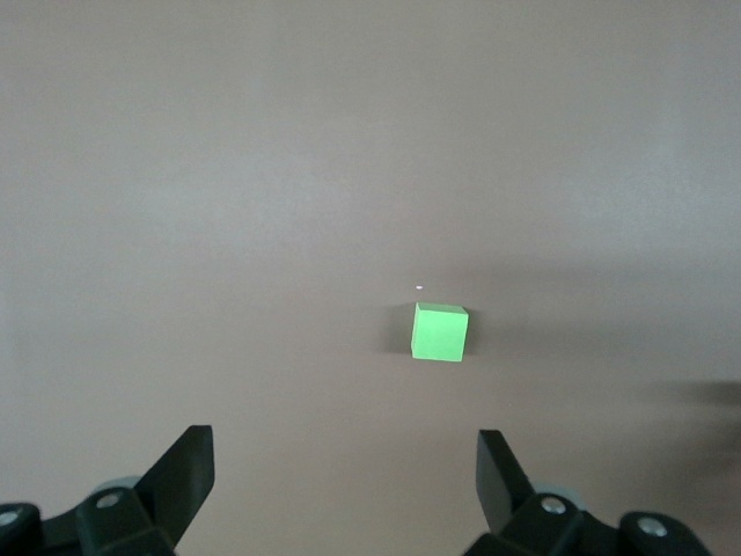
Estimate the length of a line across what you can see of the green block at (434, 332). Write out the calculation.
Physical size ≈ 6.1 cm
Endpoints: (413, 330), (464, 335)
Size in the image = √((464 - 413)² + (335 - 330)²) = 51 px
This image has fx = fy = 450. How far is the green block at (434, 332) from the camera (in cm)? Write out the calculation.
Depth = focal length · physical size / size in the image = 450 · 6.1 / 51 = 53.8 cm
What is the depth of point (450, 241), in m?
0.59
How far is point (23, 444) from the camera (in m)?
0.64
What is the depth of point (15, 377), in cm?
63.2
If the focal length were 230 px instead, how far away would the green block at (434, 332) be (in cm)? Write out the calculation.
Depth = focal length · physical size / size in the image = 230 · 6.1 / 51 = 27.5 cm
